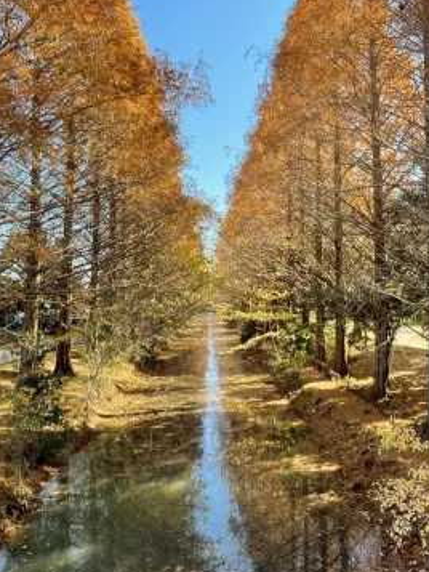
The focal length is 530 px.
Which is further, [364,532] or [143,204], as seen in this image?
[143,204]

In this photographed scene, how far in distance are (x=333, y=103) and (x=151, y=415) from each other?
8839mm

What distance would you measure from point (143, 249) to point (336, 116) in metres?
5.76

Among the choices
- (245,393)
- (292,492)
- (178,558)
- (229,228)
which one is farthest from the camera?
(229,228)

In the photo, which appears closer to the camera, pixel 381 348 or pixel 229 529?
pixel 229 529

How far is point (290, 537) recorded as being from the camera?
21.9 feet

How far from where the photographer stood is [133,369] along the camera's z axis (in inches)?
761

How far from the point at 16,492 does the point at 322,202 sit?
7.71 metres

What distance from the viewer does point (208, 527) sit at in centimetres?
709

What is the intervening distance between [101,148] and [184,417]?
7020mm

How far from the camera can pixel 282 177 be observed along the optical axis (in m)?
13.0

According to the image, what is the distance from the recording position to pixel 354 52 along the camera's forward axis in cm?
828

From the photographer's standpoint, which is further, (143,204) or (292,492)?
(143,204)

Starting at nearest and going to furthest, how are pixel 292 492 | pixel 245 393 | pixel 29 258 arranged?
1. pixel 292 492
2. pixel 29 258
3. pixel 245 393

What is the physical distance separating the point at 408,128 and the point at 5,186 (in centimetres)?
658

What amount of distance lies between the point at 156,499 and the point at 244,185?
13942 millimetres

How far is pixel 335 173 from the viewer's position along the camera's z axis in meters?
10.6

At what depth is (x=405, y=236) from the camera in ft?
24.9

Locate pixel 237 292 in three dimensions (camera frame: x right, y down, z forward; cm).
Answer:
(121, 27, 2812)

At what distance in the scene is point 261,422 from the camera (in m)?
12.6

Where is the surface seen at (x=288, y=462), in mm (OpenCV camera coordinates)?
(1331, 3145, 9596)

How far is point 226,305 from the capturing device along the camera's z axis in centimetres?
3408

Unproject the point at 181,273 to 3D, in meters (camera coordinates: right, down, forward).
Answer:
(-1.32, -0.56, 20.89)
